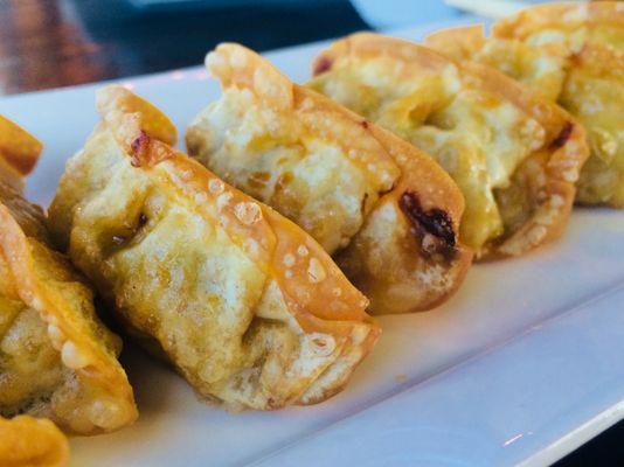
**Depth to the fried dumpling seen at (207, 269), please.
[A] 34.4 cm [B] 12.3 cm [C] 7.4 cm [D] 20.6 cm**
[D] 20.6 cm

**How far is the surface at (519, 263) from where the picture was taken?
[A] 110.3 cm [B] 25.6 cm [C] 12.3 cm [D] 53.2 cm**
[B] 25.6 cm

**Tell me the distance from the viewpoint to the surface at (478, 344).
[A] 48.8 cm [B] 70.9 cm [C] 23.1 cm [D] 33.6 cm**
[C] 23.1 cm

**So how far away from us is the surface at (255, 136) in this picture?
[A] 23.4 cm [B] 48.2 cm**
[A] 23.4 cm

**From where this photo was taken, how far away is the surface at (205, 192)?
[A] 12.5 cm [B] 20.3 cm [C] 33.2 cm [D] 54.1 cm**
[B] 20.3 cm

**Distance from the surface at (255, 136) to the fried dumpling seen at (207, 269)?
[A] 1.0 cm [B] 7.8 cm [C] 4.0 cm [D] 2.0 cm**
[C] 4.0 cm

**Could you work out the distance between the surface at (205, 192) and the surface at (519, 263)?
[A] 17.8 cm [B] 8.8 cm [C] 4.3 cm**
[B] 8.8 cm

